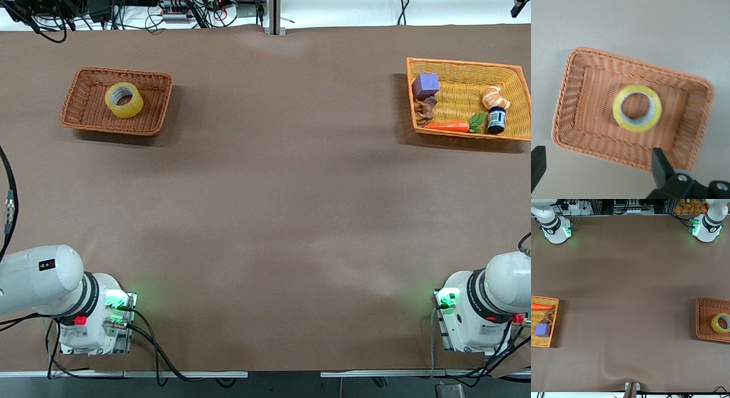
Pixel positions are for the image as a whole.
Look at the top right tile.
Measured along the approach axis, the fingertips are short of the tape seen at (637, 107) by 31.2 centimeters.
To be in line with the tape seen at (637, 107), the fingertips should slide 8.0 centimeters to the right.
